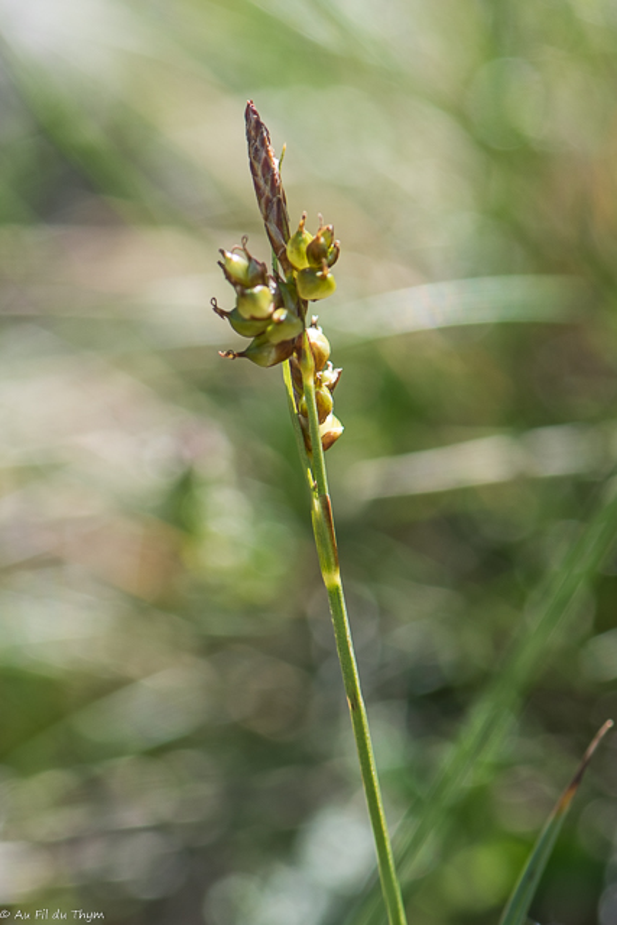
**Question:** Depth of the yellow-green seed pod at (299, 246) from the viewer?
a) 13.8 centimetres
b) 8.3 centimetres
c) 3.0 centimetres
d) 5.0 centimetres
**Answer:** b

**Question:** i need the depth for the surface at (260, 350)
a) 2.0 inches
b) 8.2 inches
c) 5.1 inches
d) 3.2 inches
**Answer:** d

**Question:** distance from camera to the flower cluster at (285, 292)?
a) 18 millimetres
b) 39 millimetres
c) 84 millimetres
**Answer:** c

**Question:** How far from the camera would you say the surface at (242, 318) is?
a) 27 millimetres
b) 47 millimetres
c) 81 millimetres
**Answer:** c

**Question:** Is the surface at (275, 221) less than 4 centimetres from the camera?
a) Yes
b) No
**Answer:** b

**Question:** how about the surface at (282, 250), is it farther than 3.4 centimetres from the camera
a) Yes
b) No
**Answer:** a

